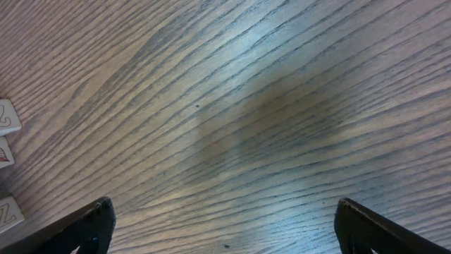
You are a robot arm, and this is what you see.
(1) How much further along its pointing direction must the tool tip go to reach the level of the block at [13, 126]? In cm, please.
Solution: ~11.9 cm
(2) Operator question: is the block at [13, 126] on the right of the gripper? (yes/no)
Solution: No
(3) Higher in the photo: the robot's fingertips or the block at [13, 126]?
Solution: The block at [13, 126]
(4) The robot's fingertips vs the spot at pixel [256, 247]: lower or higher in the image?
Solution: Higher
